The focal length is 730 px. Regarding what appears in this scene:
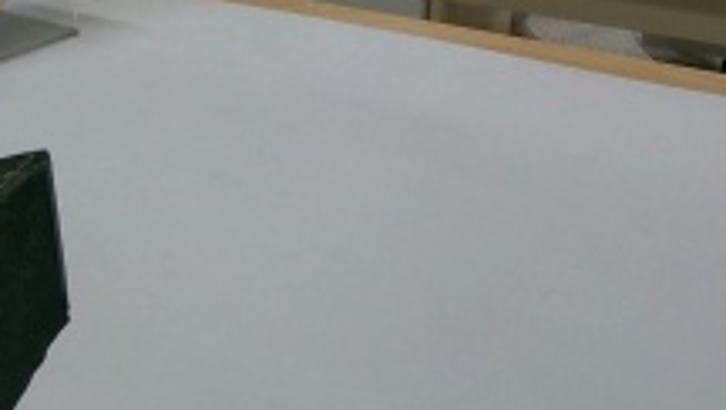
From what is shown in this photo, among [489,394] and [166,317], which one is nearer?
[489,394]

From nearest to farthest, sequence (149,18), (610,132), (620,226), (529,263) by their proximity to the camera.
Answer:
(529,263) → (620,226) → (610,132) → (149,18)

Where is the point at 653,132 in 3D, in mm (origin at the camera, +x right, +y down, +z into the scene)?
(148, -37, 374)

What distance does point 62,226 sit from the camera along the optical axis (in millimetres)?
290

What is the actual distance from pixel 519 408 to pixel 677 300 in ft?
0.265

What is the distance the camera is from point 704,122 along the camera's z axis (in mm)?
383

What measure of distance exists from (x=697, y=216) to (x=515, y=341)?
0.118m

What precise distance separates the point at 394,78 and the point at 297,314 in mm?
210

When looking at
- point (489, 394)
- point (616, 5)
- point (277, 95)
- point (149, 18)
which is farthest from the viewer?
point (616, 5)

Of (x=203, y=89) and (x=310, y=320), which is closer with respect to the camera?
(x=310, y=320)

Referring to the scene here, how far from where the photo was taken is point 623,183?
0.330 m

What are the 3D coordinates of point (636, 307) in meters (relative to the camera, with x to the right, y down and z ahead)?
(0.094, 0.035, 0.258)

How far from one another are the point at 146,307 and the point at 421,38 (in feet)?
0.985

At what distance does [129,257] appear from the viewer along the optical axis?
10.81 inches

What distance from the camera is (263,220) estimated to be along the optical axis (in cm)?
29.7

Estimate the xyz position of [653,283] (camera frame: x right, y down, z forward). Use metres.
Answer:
(0.104, 0.028, 0.269)

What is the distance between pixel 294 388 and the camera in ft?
0.729

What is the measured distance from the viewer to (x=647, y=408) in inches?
8.65

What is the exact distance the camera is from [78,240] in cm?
28.2

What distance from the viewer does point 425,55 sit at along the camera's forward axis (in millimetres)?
462

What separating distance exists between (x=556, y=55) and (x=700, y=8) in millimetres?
1015

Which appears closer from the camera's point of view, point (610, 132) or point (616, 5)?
point (610, 132)

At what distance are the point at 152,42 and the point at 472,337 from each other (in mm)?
327
